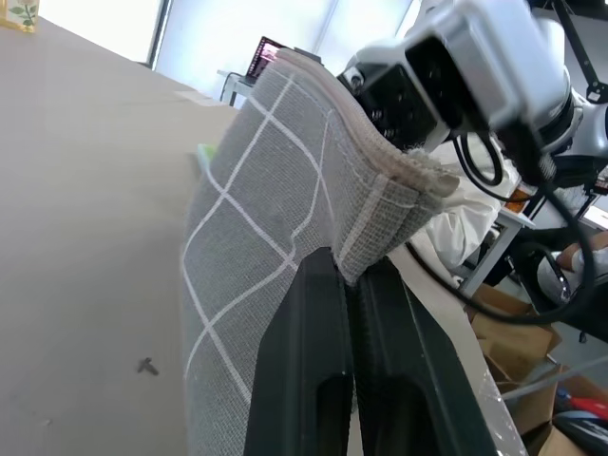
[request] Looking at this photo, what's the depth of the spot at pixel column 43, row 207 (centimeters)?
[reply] Somewhere near 19.8 cm.
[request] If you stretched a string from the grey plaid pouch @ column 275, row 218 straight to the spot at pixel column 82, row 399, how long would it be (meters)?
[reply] That's roughly 0.086 m.
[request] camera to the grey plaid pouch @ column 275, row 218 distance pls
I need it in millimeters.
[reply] Roughly 133 mm.
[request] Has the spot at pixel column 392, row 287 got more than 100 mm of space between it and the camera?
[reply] no
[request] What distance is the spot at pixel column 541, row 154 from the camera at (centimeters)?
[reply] Around 12.7 cm.
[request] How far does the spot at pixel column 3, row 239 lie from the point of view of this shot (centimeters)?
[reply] I'd say 16.6 cm.
